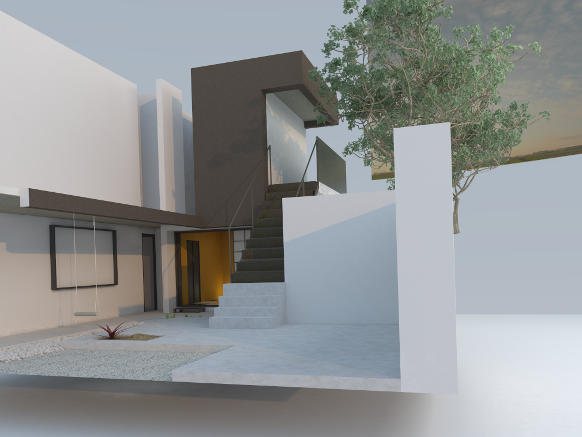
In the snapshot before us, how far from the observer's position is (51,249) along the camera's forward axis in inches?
396

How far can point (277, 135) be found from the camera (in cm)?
1277

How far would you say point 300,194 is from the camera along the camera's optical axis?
1135 centimetres

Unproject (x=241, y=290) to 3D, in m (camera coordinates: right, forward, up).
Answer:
(-0.89, 9.13, -1.30)

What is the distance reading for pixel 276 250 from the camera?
32.4 ft

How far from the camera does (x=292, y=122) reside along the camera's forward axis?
46.1ft

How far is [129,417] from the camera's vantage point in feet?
19.8

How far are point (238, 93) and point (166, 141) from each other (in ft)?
7.72

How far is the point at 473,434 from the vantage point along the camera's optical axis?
16.6 ft

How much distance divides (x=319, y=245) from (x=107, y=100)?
21.7 feet

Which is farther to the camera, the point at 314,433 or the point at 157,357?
the point at 157,357

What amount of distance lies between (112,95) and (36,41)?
2319 millimetres

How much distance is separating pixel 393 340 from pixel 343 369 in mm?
1930

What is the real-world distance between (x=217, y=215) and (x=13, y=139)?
4363 millimetres

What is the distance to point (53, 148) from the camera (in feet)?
34.1

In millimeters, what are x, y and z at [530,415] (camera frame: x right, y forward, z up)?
(2740, 5618, -2244)

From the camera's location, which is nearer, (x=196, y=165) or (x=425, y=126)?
(x=425, y=126)

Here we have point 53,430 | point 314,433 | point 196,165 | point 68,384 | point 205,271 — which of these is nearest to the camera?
point 314,433

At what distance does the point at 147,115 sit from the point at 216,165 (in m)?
3.30

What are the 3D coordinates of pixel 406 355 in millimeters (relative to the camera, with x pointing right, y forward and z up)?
(1034, 4444, -1221)

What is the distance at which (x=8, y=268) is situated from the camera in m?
9.08

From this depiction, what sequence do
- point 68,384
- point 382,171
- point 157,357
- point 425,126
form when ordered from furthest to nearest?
point 382,171 → point 68,384 → point 157,357 → point 425,126

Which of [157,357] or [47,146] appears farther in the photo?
[47,146]
